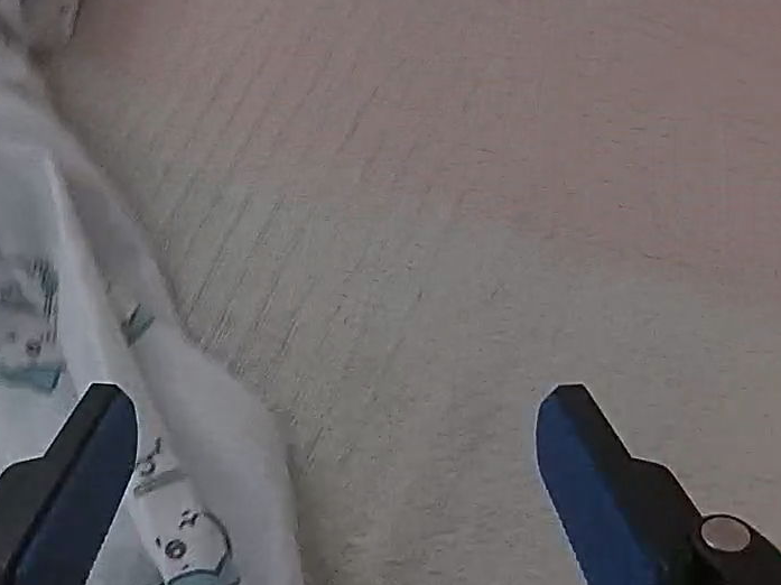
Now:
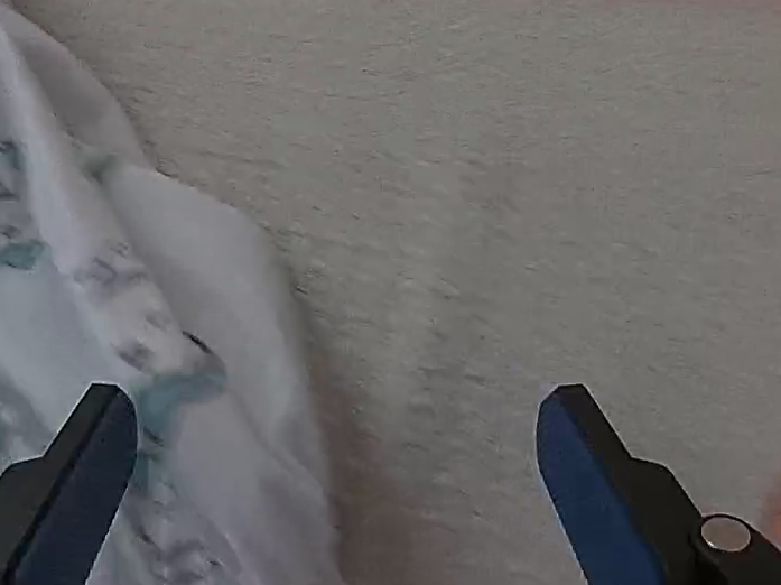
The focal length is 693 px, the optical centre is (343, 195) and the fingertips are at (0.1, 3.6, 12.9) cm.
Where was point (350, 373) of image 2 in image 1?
[329, 548]
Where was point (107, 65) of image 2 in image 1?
[138, 199]
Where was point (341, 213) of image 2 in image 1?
[339, 410]
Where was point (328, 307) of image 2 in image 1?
[317, 489]
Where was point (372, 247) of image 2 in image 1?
[362, 446]
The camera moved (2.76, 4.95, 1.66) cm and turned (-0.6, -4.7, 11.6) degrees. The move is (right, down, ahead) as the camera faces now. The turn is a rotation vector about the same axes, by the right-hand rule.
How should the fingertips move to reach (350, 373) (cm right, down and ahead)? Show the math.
Match in image 1: (329, 548)
Lens distortion: too large to triangulate
Depth by eye: about 15.7 cm
Right of the camera = (x - centre x) * depth / focal length = (350 - 343) * 15.7 / 693 = 0.2 cm
Down from the camera = (y - centre y) * depth / focal length = (373 - 195) * 15.7 / 693 = 4.0 cm
Offset = (right, down, depth) - fingertips = (0.2, 4.0, 15.7) - (0.1, 3.6, 12.9) = (0.1, 0.4, 2.8) cm
Between the fingers? no
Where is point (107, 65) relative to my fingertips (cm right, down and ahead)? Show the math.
Match in image 1: (138, 199)
Lens distortion: small
Corrected for the turn = (138, 199) rotated by (0.6, 4.7, -11.6) degrees = (202, 226)
Shift in y = 226 - 65 = 161 px
Pixels from centre = 226 - 195 = 31 px
Depth = (focal length * move down - pixels from centre * move ahead) / shift = (693 * 4.95 - 31 * 1.66) / 161 = (3430.35 - 51.46) / 161 = 3378.89 / 161 = 21.0 cm
Right of the camera: about -7.6 cm
Down from the camera: about -4.2 cm
Offset = (right, down, depth) - fingertips = (-7.6, -4.2, 21.0) - (0.1, 3.6, 12.9) = (-7.7, -7.8, 8.1) cm
Between the fingers? no
